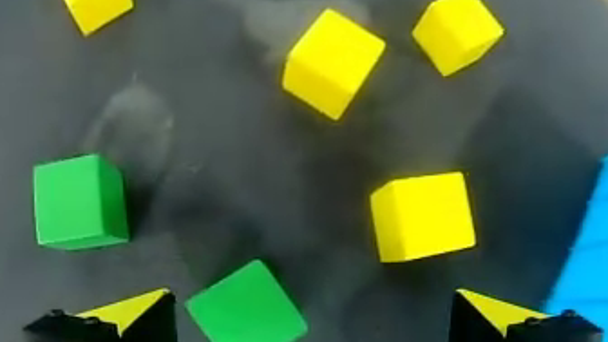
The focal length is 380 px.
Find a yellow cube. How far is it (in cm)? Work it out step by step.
Location: (422, 218)
Edge pixels: (415, 175), (428, 257)
Size in the image = √((428 − 415)² + (257 − 175)²) = 83 px
Real size ≈ 3.0 cm
Distance from the camera = focal length × real size ÷ size in the image = 380 × 3.0 ÷ 83 = 13.7 cm
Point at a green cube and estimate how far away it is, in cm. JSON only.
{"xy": [247, 312], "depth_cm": 11.4}
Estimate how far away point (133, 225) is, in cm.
14.1
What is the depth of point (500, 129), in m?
0.184
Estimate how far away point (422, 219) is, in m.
0.133
